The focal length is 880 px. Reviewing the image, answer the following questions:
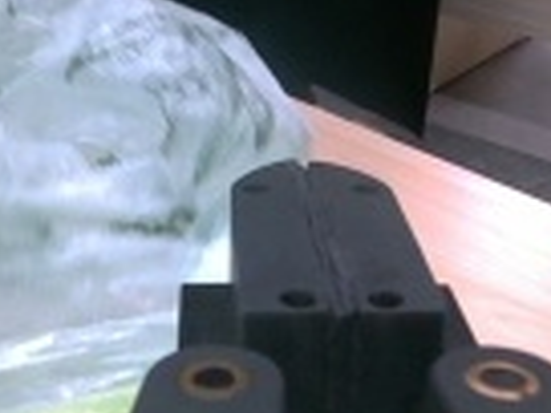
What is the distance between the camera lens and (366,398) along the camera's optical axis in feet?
0.27

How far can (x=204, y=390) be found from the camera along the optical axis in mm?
69

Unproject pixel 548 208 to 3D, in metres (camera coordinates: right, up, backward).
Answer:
(0.174, -0.001, -0.576)

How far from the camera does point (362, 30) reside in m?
1.65

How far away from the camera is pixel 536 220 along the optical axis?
56.6 centimetres

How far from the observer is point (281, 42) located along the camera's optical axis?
5.961 feet

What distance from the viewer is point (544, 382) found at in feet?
0.23

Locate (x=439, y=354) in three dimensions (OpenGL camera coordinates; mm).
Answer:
(15, -13, -81)

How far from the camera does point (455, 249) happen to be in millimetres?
546

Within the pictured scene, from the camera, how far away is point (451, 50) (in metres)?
2.11

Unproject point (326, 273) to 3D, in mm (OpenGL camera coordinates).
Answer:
(5, -7, -87)

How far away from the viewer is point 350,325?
0.08m
